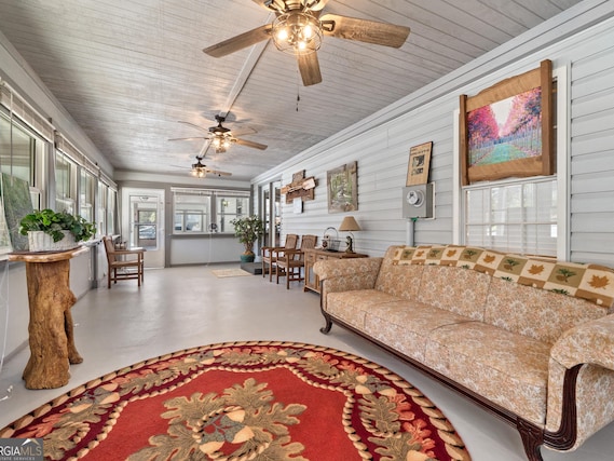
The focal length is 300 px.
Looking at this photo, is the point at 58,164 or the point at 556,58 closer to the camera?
the point at 556,58

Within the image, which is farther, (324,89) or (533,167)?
(324,89)

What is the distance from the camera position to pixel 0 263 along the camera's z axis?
2.40 meters

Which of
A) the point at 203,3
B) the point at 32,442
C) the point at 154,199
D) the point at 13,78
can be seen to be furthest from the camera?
the point at 154,199

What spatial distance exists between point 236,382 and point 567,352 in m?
1.98

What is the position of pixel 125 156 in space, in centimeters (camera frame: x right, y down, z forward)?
(-397, -164, 677)

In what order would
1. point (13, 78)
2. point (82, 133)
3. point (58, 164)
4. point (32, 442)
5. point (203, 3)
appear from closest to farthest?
point (32, 442) < point (203, 3) < point (13, 78) < point (58, 164) < point (82, 133)

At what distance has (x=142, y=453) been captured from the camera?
1.53 meters

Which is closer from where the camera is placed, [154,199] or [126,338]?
[126,338]

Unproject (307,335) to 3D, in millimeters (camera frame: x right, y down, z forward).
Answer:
(7, 1110, 3184)

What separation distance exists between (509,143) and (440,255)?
1148 millimetres

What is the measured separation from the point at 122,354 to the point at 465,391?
9.04 feet

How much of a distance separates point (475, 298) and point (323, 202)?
3.66 meters

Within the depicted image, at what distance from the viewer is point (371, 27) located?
1859 millimetres

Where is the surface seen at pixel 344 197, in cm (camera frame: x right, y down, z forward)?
(63, -55, 493)

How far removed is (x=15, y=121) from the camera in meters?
2.86

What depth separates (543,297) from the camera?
1.96 metres

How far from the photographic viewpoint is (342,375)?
91.5 inches

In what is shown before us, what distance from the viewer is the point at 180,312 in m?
4.06

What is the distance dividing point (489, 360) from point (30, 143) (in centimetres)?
455

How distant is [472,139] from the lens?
286 centimetres

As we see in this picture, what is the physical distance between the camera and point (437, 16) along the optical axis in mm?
2223

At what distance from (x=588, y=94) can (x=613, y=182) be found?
67cm
